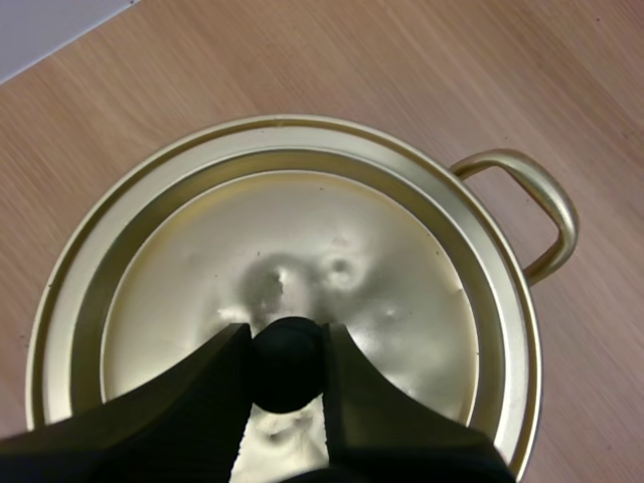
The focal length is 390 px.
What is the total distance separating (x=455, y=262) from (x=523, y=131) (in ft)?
0.448

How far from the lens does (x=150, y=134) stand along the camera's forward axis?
232 mm

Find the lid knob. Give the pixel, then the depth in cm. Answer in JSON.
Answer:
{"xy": [287, 362], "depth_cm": 11.5}

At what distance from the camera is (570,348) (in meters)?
0.218

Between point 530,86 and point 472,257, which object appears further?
point 530,86

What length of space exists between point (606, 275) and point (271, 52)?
0.241 meters

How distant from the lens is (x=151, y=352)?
0.144 m

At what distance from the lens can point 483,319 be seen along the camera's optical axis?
14.7cm

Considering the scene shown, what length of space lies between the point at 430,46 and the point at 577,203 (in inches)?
5.18

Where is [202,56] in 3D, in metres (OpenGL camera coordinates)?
(-0.078, 0.114, -0.241)

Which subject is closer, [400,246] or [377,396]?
[377,396]

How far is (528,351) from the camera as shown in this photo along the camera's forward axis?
14.3 cm

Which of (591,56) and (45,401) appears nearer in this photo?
(45,401)

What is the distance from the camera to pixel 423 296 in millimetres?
148

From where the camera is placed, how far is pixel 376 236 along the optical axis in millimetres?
149

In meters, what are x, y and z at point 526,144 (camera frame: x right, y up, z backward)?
(0.120, 0.059, -0.236)

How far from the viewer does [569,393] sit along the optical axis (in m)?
0.214

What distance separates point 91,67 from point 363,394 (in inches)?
10.32
